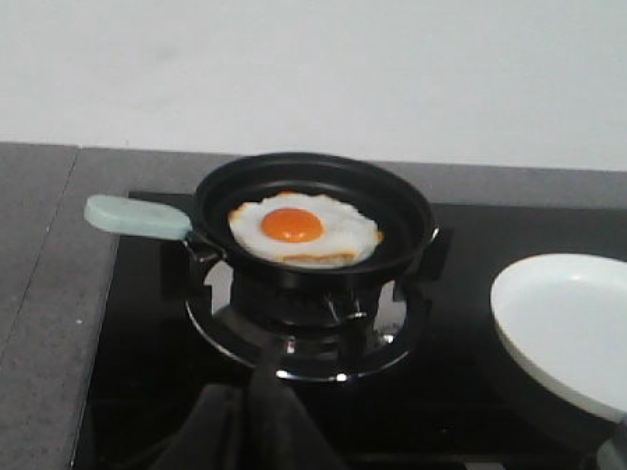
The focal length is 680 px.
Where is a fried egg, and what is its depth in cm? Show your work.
Location: (305, 229)
Endpoints: (229, 224), (382, 236)
Apparent span = sqrt((382 - 229)^2 + (236 - 224)^2) = 153 px
Physical span: about 10.6 cm
Distance = focal length * physical span / apparent span = 680 * 10.6 / 153 = 47.1 cm
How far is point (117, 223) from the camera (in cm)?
38.3
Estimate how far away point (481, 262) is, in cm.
58.1
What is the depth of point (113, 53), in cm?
66.8
